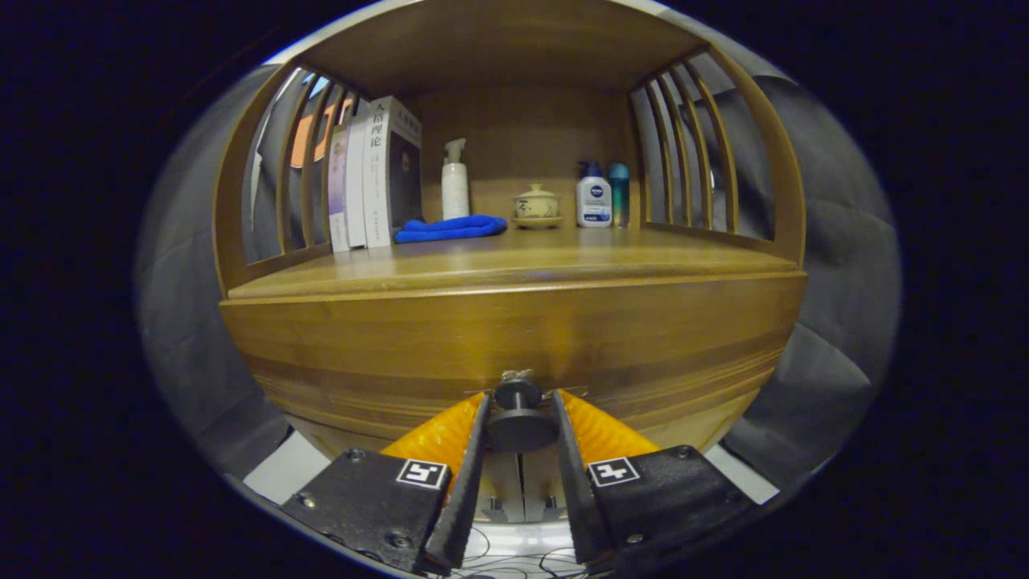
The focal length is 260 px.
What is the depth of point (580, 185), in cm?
39.9
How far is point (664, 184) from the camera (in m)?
0.349
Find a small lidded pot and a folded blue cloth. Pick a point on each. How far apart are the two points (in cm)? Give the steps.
Small lidded pot: at (537, 205), depth ≈ 36.6 cm
Folded blue cloth: at (452, 229), depth ≈ 31.2 cm
Gap across the image ≈ 12.6 cm
Depth gap = 36.6 − 31.2 = 5.4 cm
Total distance = √(gap across the image² + depth gap²) = √(12.6² + 5.4²) = 13.7 cm
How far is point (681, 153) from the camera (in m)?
0.275
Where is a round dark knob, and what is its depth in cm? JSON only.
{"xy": [520, 416], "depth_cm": 10.6}
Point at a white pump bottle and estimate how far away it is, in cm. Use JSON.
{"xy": [455, 181], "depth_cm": 37.5}
